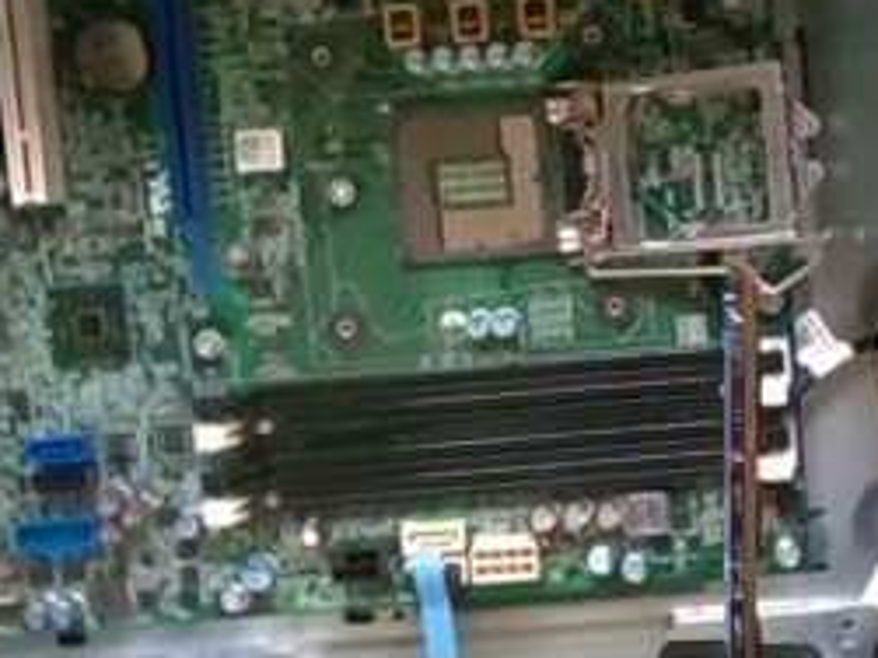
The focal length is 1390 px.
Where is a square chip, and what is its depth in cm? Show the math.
Location: (466, 162)
Opposite edges: (468, 105), (475, 255)
Size in the image = √((475 - 468)² + (255 - 105)²) = 150 px
True size ≈ 4.1 cm
Depth = focal length · true size / size in the image = 1390 · 4.1 / 150 = 38.0 cm
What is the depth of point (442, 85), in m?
0.382
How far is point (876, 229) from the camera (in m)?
0.297
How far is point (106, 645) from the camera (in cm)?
40.4
